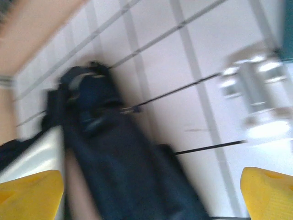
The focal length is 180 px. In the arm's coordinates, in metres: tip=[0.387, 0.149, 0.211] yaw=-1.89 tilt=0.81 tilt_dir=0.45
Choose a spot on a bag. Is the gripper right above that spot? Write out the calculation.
Bag: at (114, 160)
Going straight down, the gripper lands at: (233, 145)
Error right in the image: about -0.125 m
Error up in the image: about -0.015 m
Image right, in the arm's axes = (cos(yaw), sin(yaw)) = (cos(-1.89), sin(-1.89)) = (-0.314, -0.949)
Image up, in the arm's axes = (-sin(yaw), cos(yaw)) = (0.949, -0.314)
Move = error right * image right + error up * image up = -0.125 * (-0.314, -0.949) + (-0.015) * (0.949, -0.314) = (0.025, 0.123) m
Goal = tip + move = (0.387, 0.149) + (0.025, 0.123) = (0.412, 0.272) m
Distance to move = sqrt(0.025^2 + 0.123^2) = 0.126 m
Lined up (within 0.02 m)? 0.126 >= 0.02, so no
